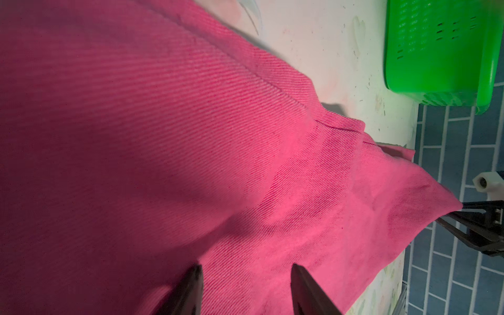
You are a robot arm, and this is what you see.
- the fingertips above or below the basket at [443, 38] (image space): below
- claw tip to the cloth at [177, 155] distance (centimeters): 6.6
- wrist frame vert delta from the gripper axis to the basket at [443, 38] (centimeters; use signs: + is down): -12.2
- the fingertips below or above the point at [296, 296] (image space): above
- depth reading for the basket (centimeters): 21.1
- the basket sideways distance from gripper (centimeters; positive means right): +23.6
